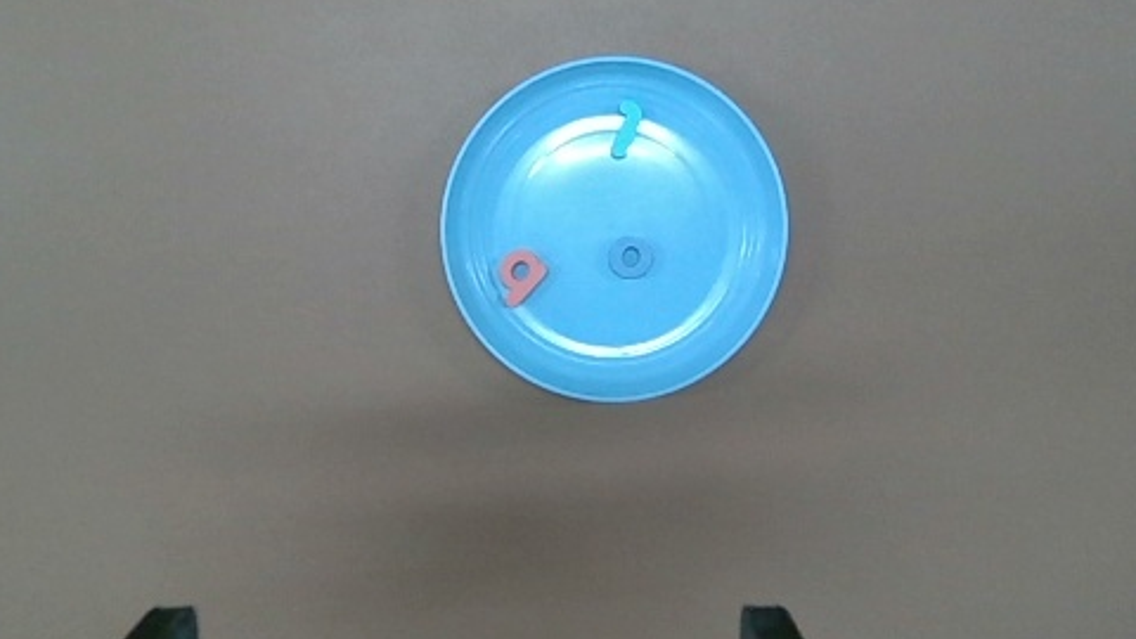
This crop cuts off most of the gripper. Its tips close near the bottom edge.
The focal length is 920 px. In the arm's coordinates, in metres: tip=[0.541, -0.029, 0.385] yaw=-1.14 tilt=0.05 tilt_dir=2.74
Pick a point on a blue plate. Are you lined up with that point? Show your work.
Blue plate: at (614, 199)
Spot straight below the gripper: (540, 304)
Error right in the picture ~ 0.045 m
Error up in the picture ~ 0.061 m
Picture right, in the arm's axes = (cos(yaw), sin(yaw)) = (cos(-1.14), sin(-1.14)) = (0.418, -0.909)
Picture up, in the arm's axes = (-sin(yaw), cos(yaw)) = (0.909, 0.418)
Move = error right * picture right + error up * picture up = 0.045 * (0.418, -0.909) + 0.061 * (0.909, 0.418) = (0.074, -0.015) m
Goal = tip + move = (0.541, -0.029) + (0.074, -0.015) = (0.615, -0.044) m
Length of the move = sqrt(0.074**2 + (-0.015)**2) = 0.076 m
Lined up (within 0.02 m)? 0.076 >= 0.02, so no
